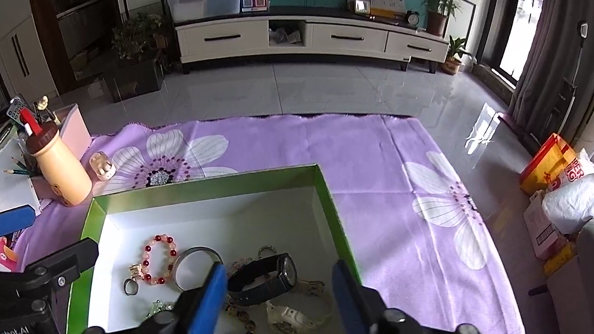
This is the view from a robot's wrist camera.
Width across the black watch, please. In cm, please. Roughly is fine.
7
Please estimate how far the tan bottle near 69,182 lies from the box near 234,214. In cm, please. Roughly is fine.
28
